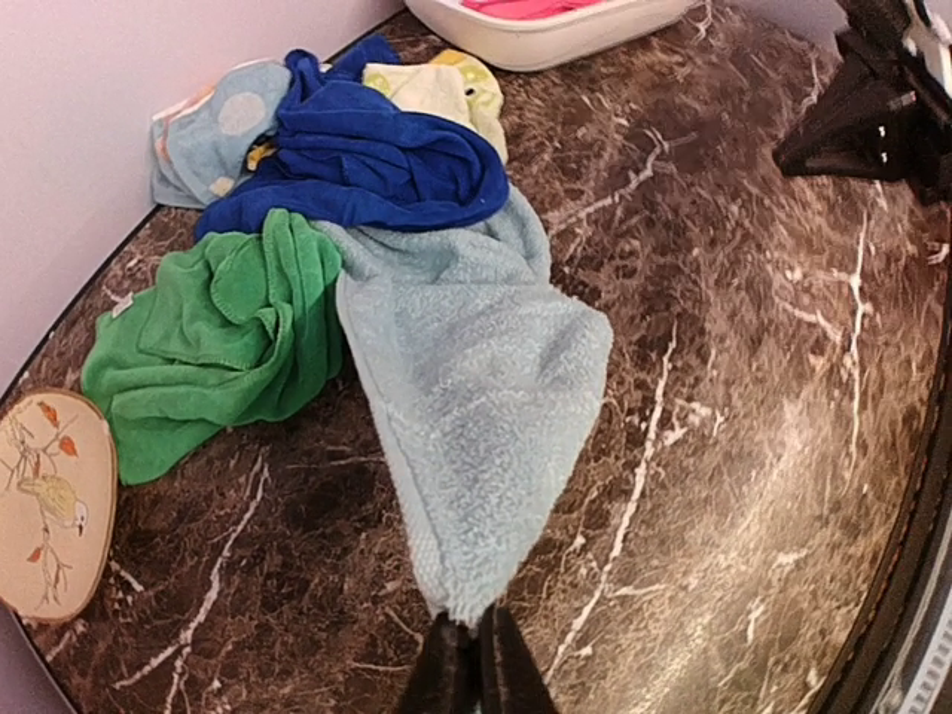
Question: How far ahead of your fingertips is the towel near (x=232, y=338), counting only the way the gripper faces? Roughly is fine. Don't use digits.
Answer: Ten inches

Question: The tan round disc near (x=57, y=452) within 10 inches of the fingers' ends? Yes or no?
Answer: No

